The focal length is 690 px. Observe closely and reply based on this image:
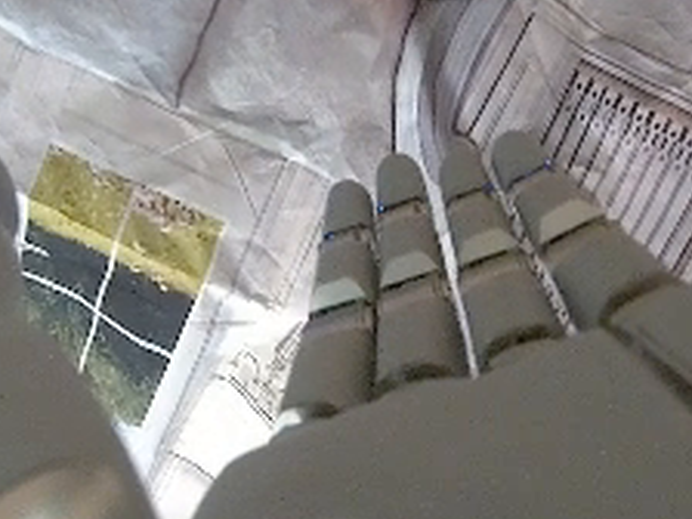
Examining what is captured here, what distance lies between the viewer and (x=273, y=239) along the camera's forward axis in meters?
0.581

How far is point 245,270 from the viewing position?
580 mm

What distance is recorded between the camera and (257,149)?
0.564m

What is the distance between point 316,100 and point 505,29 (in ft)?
0.506

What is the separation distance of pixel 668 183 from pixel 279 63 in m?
0.304

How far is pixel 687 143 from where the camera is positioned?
1.602 feet

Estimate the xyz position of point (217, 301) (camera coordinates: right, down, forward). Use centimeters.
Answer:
(-10.6, 3.1, 57.9)

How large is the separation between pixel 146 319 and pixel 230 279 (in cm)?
7.8

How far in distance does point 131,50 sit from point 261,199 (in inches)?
5.77

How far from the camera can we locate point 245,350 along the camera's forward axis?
2.035 feet

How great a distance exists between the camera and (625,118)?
1.638 feet

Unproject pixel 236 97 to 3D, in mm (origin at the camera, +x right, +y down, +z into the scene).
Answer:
(-88, -122, 557)

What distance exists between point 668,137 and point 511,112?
112mm

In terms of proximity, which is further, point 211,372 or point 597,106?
point 211,372

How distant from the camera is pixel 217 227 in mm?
565

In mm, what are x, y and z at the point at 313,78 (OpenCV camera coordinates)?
(-25, -133, 546)

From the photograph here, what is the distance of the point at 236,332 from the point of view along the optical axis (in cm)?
60.3

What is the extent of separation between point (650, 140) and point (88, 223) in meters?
0.431

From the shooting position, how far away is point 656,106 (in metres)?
0.494
